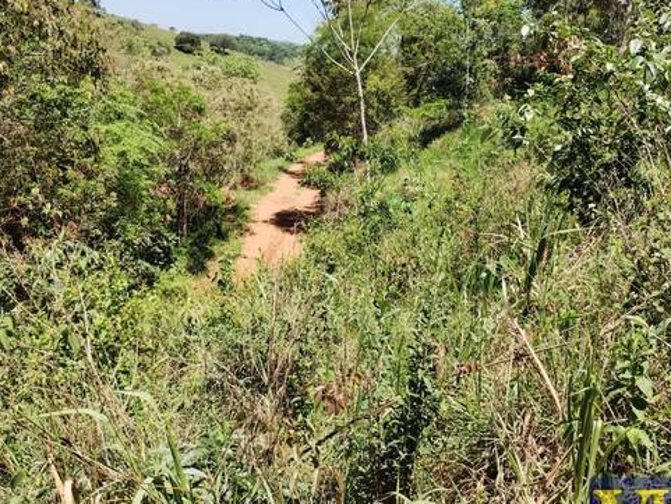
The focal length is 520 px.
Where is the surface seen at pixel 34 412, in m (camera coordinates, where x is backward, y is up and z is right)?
(-2.76, -0.81, -1.52)

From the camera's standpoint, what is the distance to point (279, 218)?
1632 centimetres

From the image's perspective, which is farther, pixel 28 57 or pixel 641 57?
pixel 28 57

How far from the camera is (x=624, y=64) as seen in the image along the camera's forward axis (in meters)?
3.18

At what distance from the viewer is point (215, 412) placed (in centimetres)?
275

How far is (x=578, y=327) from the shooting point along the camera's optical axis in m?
2.44

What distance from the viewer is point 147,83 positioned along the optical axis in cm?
1344

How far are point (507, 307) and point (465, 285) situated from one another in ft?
3.30

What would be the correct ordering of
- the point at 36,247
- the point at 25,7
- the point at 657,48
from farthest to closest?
the point at 25,7
the point at 36,247
the point at 657,48

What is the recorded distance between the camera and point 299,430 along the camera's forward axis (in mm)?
2675

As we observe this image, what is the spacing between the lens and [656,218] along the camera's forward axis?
8.51 feet

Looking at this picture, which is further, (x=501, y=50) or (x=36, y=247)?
(x=501, y=50)

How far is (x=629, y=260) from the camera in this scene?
2.54 metres

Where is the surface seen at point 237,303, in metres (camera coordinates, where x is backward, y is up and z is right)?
(-4.86, -0.47, -0.89)

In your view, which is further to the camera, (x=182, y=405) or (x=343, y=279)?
(x=343, y=279)

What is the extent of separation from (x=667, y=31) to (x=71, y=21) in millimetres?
12888

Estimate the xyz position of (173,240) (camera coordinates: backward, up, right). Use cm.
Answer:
(-1113, 25, -339)

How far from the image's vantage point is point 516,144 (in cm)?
381

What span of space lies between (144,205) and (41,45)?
3903 millimetres

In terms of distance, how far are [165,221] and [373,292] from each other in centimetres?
945

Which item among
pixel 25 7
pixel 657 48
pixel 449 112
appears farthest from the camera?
pixel 449 112

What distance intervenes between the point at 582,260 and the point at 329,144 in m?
14.0

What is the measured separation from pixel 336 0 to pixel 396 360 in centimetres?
1097
